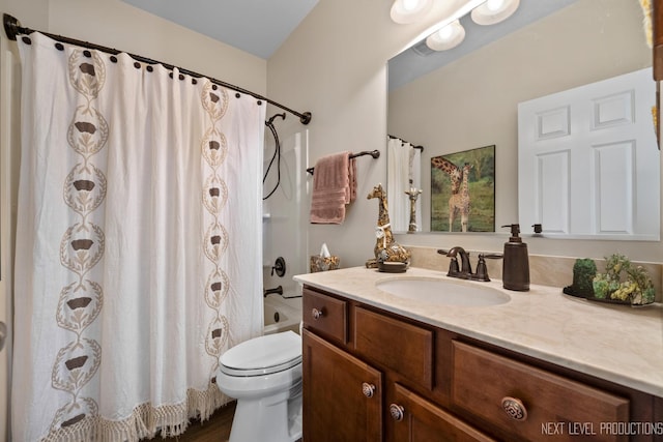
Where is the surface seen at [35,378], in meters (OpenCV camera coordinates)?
(-1.29, 0.69, 1.08)

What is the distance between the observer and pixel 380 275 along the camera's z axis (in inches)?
41.6

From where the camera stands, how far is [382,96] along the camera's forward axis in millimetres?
1347

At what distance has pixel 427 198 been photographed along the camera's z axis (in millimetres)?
1193

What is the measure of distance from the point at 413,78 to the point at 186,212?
4.65ft

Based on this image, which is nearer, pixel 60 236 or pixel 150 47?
pixel 60 236

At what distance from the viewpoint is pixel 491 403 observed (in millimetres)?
481

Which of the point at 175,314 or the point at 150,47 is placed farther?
the point at 150,47

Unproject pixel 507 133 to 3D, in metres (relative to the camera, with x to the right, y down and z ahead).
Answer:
(0.68, -0.34, 0.96)

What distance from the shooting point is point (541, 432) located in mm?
425

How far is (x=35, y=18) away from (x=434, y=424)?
2532mm

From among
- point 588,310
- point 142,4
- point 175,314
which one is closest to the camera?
point 588,310

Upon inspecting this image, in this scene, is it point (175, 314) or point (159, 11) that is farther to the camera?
point (159, 11)

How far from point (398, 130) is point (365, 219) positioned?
20.1 inches

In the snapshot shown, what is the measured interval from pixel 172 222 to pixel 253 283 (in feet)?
1.95

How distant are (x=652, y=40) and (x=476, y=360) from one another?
74 centimetres

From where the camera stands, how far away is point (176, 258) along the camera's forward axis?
1.34 m

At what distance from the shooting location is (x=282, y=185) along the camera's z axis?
2.14 meters

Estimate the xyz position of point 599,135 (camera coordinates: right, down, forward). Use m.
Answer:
(0.82, -0.26, 0.76)

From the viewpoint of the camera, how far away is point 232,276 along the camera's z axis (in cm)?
155

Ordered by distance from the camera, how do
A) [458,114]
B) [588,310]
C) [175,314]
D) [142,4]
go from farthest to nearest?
[142,4], [175,314], [458,114], [588,310]

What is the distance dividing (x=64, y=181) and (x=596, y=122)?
2099mm

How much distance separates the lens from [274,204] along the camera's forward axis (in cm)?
226
